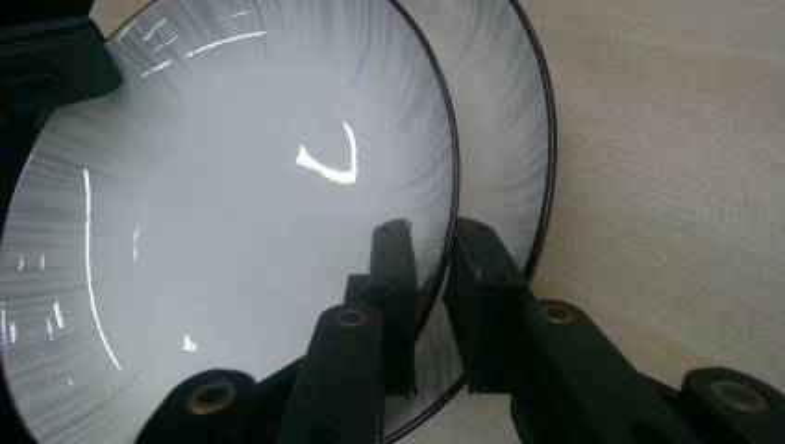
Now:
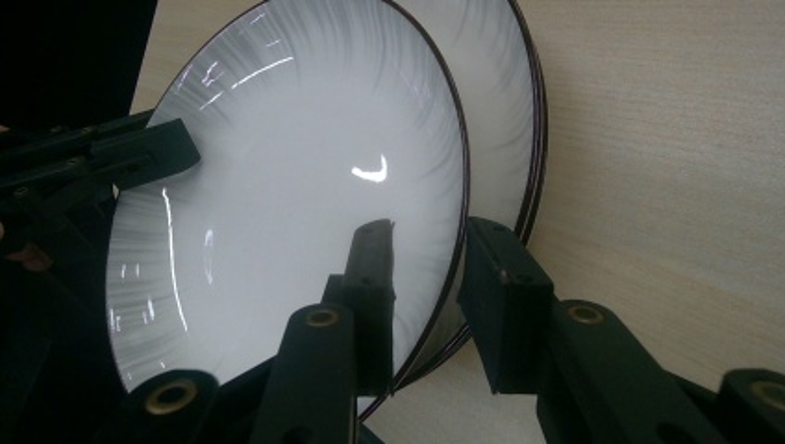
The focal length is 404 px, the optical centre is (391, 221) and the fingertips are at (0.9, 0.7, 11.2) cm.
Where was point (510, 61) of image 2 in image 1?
[519, 99]
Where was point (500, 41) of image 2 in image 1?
[508, 78]
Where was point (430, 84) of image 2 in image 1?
[419, 89]
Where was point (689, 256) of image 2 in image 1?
[683, 322]
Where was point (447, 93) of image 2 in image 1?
[439, 103]
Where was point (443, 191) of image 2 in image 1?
[422, 209]
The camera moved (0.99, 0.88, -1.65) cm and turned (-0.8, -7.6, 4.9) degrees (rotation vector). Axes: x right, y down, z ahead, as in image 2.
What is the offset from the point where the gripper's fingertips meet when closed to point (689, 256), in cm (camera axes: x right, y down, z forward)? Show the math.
Match in image 1: (683, 322)
Lens distortion: small
With the camera's turn undone = (683, 322) rotated by (0.8, 7.6, -4.9) degrees = (781, 297)
Parallax in x = 781 - 689 = 92 px
Pixels from centre = 781 - 391 = 390 px
Depth = (focal length · move right - pixels from centre · move ahead) / parallax = (404 · 0.99 - 390 · (-1.65)) / 92 = (399.96 - (-643.5)) / 92 = 1043.46 / 92 = 11.3 cm
Right of the camera = (x - centre x) · depth / focal length = (689 - 391) · 11.3 / 404 = 8.3 cm
Down from the camera = (y - centre y) · depth / focal length = (256 - 221) · 11.3 / 404 = 1.0 cm
From the fingertips = (right, down, depth) - fingertips = (8.3, 1.0, 11.3) - (0.9, 0.7, 11.2) = (7.4, 0.3, 0.1) cm
Between the fingers? no
